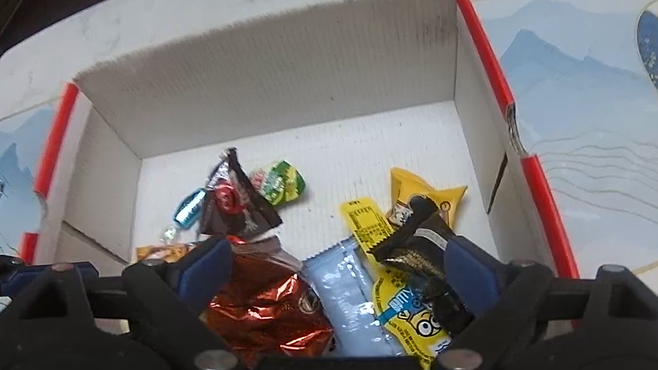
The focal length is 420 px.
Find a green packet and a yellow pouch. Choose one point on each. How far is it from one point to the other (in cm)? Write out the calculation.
Green packet: at (282, 184), depth ≈ 28.0 cm
Yellow pouch: at (408, 184), depth ≈ 25.7 cm
Difference across the image ≈ 8.2 cm
Depth difference = 28.0 - 25.7 = 2.3 cm
Distance = √(difference across the image² + depth difference²) = √(8.2² + 2.3²) = 8.5 cm
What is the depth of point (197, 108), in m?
0.295
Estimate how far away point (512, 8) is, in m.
0.366
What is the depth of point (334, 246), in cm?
24.8
